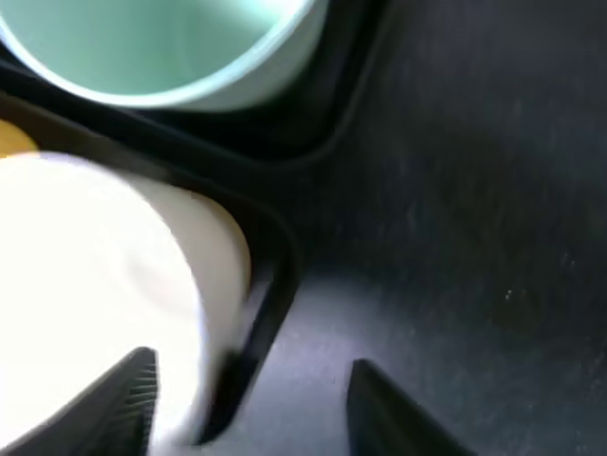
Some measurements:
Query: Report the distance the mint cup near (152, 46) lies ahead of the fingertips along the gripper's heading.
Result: about 0.090 meters
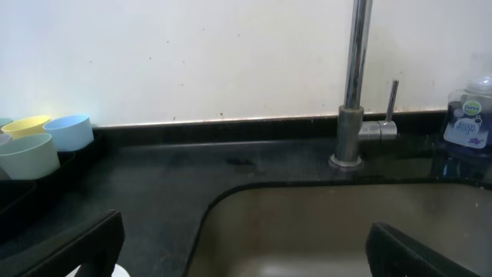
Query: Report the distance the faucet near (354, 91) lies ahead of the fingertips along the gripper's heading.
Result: about 0.295 meters
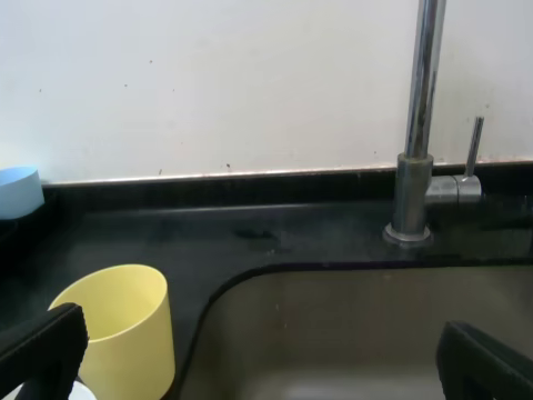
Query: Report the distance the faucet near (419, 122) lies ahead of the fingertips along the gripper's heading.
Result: about 0.298 meters
